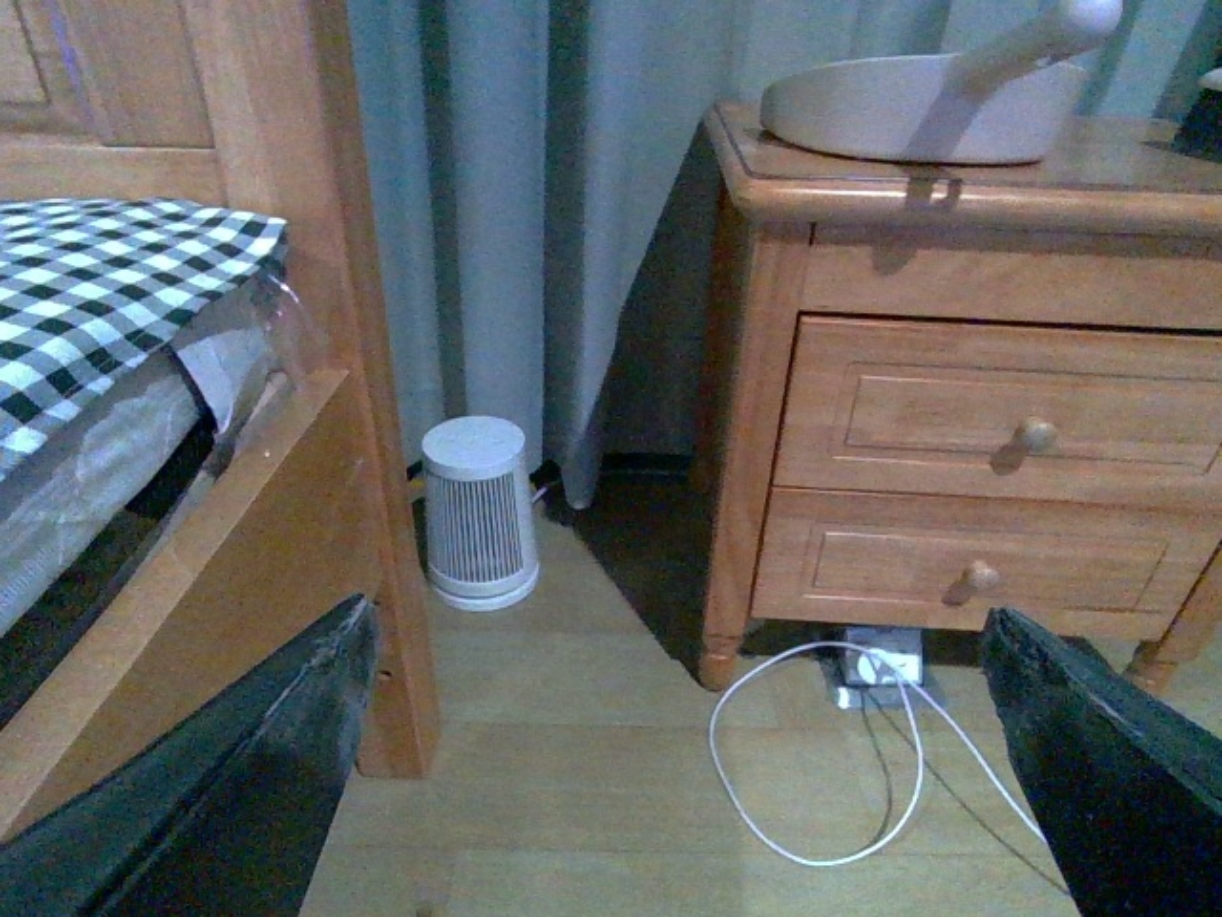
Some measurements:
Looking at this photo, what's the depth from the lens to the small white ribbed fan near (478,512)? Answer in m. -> about 0.812 m
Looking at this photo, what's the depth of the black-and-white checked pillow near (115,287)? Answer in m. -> about 0.317 m
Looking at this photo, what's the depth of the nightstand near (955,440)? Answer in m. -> about 0.590 m
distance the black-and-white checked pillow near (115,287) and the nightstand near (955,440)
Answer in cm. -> about 55.2 cm
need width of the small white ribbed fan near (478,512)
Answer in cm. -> about 11.4 cm
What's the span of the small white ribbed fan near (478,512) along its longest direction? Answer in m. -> about 0.219 m
